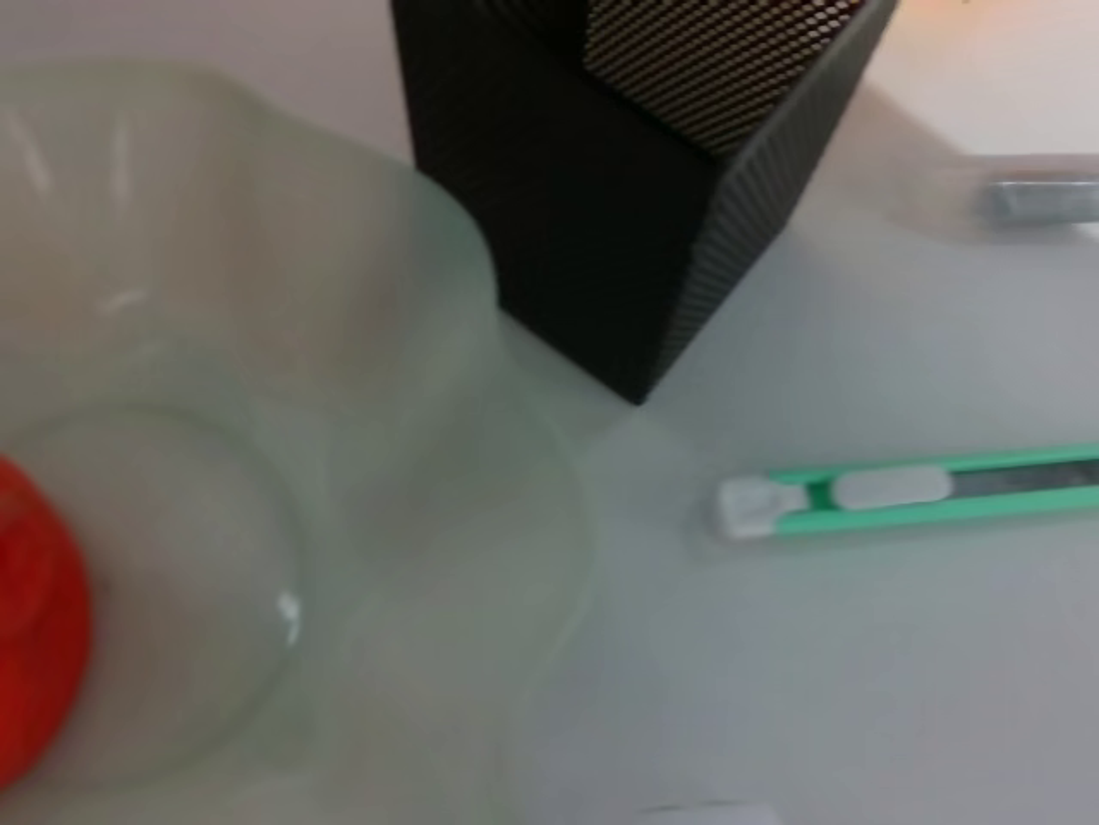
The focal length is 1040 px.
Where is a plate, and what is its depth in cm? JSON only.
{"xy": [346, 346], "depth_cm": 25.1}
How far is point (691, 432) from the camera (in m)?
0.269
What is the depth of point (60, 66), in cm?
22.7
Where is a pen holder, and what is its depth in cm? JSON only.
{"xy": [637, 155], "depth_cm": 18.5}
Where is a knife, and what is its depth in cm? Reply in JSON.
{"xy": [910, 488], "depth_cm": 25.2}
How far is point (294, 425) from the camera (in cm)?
25.9
